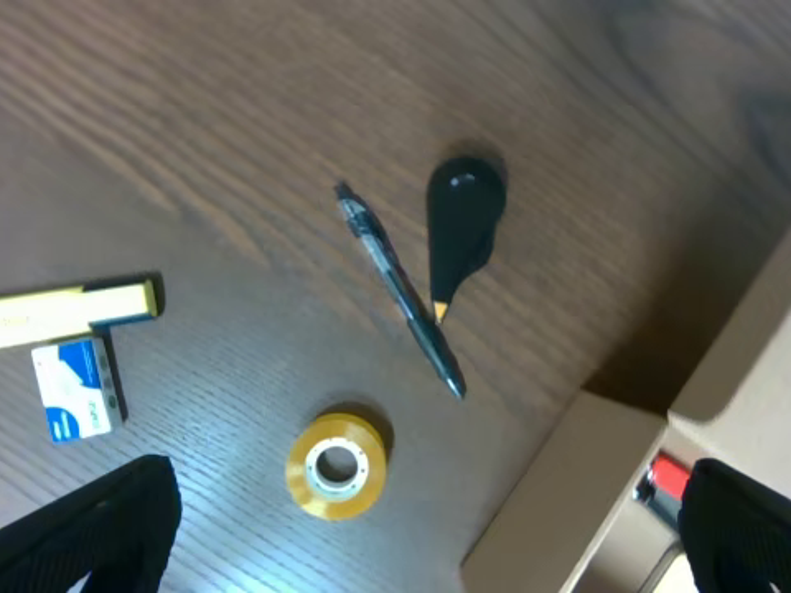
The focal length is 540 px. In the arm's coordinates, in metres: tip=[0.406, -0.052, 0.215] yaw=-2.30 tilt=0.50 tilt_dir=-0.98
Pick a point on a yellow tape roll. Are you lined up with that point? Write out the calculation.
Yellow tape roll: pixel (332, 499)
Going straight down, the gripper lands at: (372, 364)
Offset right in the picture ≈ -0.022 m
Offset up in the picture ≈ -0.073 m
Picture right, in the arm's axes = (cos(yaw), sin(yaw)) = (cos(-2.30), sin(-2.30)) = (-0.666, -0.746)
Picture up, in the arm's axes = (-sin(yaw), cos(yaw)) = (0.746, -0.666)
Move = offset right * picture right + offset up * picture up = -0.022 * (-0.666, -0.746) + (-0.073) * (0.746, -0.666) = (-0.040, 0.065) m
Target = tip + move = (0.406, -0.052) + (-0.040, 0.065) = (0.366, 0.013) m
Distance to move = sqrt((-0.040)^2 + 0.065^2) = 0.076 m
Lined up (within 0.02 m)? 0.076 >= 0.02, so no
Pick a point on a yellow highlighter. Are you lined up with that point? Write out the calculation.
Yellow highlighter: pixel (46, 315)
Going straight down, the gripper lands at: (372, 364)
Offset right in the picture ≈ -0.176 m
Offset up in the picture ≈ 0.027 m
Picture right, in the arm's axes = (cos(yaw), sin(yaw)) = (cos(-2.30), sin(-2.30)) = (-0.666, -0.746)
Picture up, in the arm's axes = (-sin(yaw), cos(yaw)) = (0.746, -0.666)
Move = offset right * picture right + offset up * picture up = -0.176 * (-0.666, -0.746) + 0.027 * (0.746, -0.666) = (0.137, 0.113) m
Target = tip + move = (0.406, -0.052) + (0.137, 0.113) = (0.543, 0.061) m
Distance to move = sqrt(0.137^2 + 0.113^2) = 0.178 m
Lined up (within 0.02 m)? 0.178 >= 0.02, so no
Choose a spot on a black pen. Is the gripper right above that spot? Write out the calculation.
Black pen: pixel (361, 219)
Going straight down, the gripper lands at: (372, 364)
Offset right in the picture ≈ -0.009 m
Offset up in the picture ≈ 0.085 m
Picture right, in the arm's axes = (cos(yaw), sin(yaw)) = (cos(-2.30), sin(-2.30)) = (-0.666, -0.746)
Picture up, in the arm's axes = (-sin(yaw), cos(yaw)) = (0.746, -0.666)
Move = offset right * picture right + offset up * picture up = -0.009 * (-0.666, -0.746) + 0.085 * (0.746, -0.666) = (0.069, -0.050) m
Target = tip + move = (0.406, -0.052) + (0.069, -0.050) = (0.475, -0.102) m
Distance to move = sqrt(0.069^2 + (-0.050)^2) = 0.085 m
Lined up (within 0.02 m)? 0.085 >= 0.02, so no
